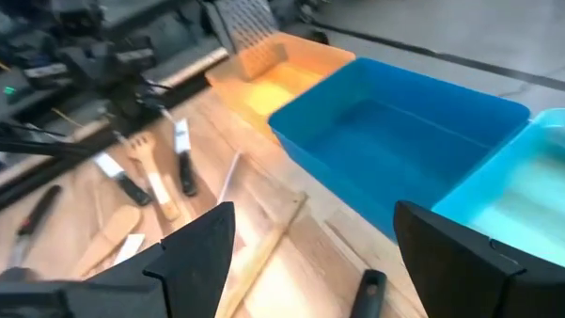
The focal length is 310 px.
Q: Depth ordering question: the point at (268, 133) in front of the point at (148, 154) relative to the camera? True or false?
A: True.
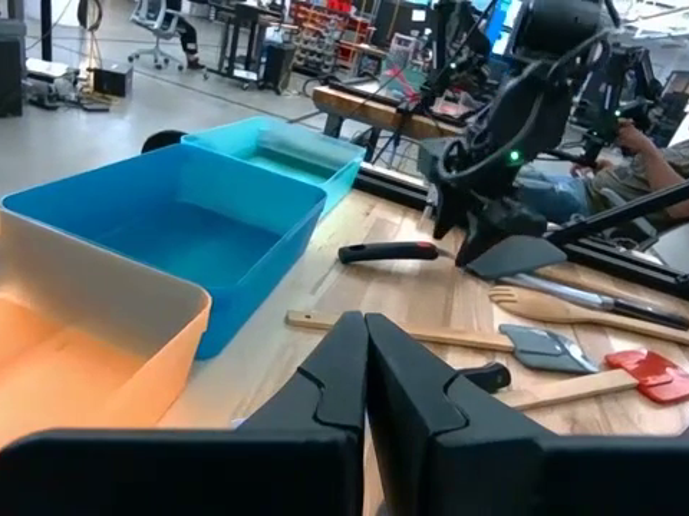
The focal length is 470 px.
Q: Depth ordering question: the point at (115, 318) in front of the point at (435, 145) relative to the camera? True or false?
A: True.
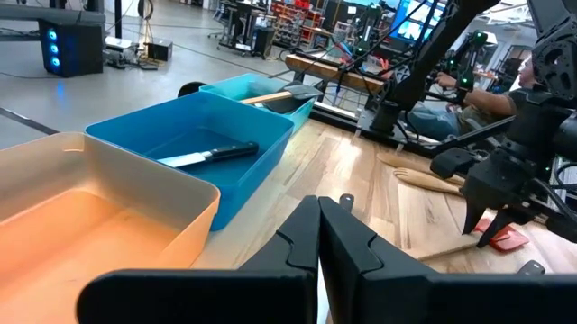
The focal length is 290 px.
Q: Depth ordering question: the point at (346, 144) in front of the point at (127, 239) relative to the camera? True or false?
A: False.
